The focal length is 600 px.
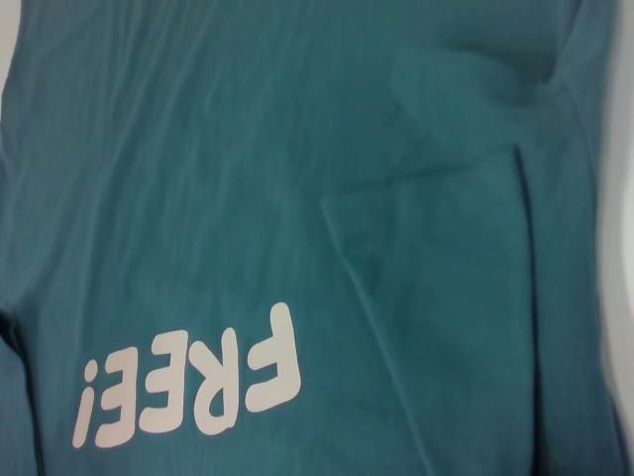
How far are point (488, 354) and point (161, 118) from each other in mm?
287

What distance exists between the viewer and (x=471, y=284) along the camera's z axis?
0.23 m

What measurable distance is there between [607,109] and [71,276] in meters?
0.35

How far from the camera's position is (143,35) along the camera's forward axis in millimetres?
466

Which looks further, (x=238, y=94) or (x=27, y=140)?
(x=27, y=140)

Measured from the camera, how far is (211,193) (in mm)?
354

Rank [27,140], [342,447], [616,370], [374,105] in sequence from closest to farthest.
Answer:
[616,370] → [342,447] → [374,105] → [27,140]

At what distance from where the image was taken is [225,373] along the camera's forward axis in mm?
301

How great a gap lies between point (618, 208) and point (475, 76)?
89 mm

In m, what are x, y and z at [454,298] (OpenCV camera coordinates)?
(0.051, 0.023, 0.234)

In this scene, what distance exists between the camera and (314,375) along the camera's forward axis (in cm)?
26.6

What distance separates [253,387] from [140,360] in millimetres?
93

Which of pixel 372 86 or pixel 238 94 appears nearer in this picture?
pixel 372 86

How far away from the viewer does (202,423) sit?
0.30 meters

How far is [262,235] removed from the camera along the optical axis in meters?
0.32

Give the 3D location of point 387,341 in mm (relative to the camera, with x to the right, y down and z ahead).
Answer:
(27, 42, 246)

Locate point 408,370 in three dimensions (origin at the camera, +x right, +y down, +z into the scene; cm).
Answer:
(3.4, 5.1, 23.6)

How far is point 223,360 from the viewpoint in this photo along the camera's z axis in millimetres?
304

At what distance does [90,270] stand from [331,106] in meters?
0.21

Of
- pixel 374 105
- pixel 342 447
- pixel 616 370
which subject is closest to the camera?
pixel 616 370

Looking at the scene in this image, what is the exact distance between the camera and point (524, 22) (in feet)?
0.84

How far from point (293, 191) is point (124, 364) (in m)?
0.15

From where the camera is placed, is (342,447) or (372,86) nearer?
(342,447)
